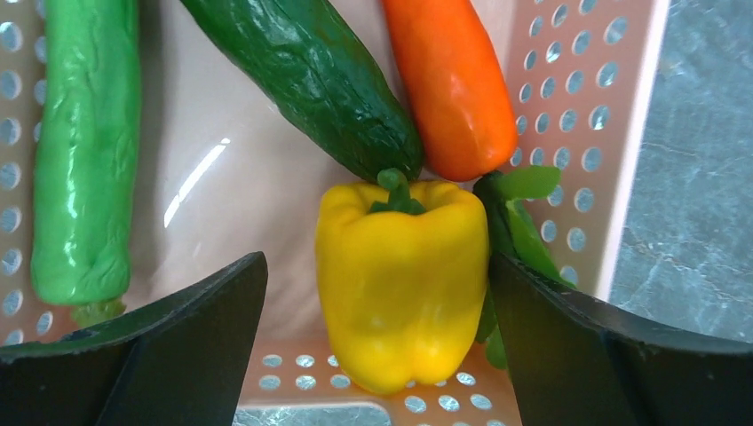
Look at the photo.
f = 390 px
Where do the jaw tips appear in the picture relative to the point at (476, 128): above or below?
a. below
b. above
a
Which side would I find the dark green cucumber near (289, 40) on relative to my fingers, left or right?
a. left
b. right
a
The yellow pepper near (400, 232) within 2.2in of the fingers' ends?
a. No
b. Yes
b
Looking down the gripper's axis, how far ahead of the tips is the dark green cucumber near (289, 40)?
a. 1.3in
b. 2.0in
b
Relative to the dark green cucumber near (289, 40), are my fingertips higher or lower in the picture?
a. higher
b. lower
b
